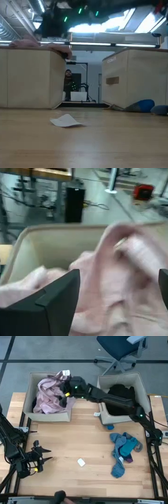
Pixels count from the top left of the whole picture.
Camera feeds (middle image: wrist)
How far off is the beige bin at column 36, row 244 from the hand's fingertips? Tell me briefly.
The beige bin at column 36, row 244 sits 24.6 centimetres from the gripper's fingertips.
